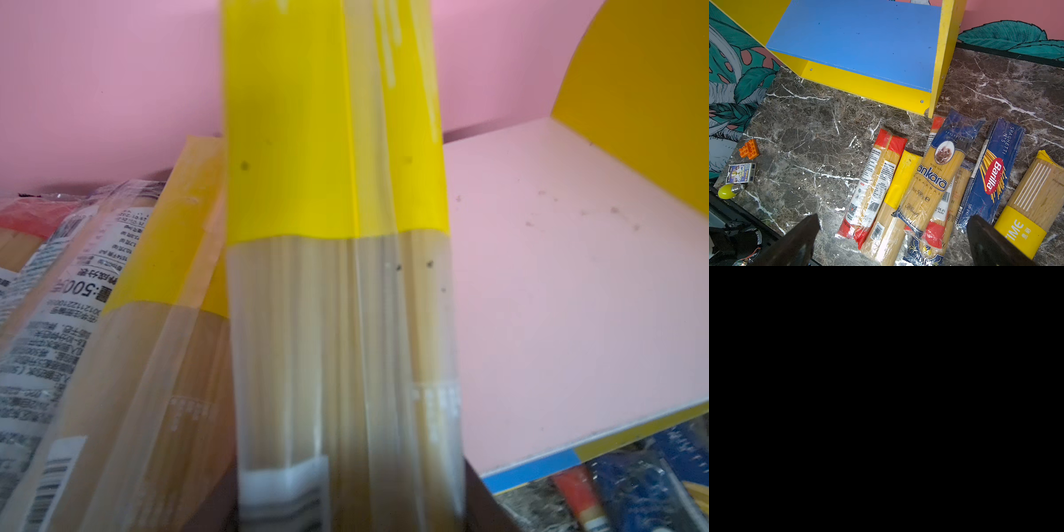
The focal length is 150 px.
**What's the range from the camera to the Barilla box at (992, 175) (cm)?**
around 32.6 cm

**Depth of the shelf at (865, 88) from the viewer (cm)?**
around 50.7 cm

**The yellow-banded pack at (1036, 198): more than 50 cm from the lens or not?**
no

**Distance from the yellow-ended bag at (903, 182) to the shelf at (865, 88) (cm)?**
around 31.0 cm

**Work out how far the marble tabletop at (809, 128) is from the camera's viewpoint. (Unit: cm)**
around 52.0 cm

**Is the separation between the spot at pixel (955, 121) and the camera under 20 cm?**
no

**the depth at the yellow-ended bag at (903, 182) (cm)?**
around 38.2 cm

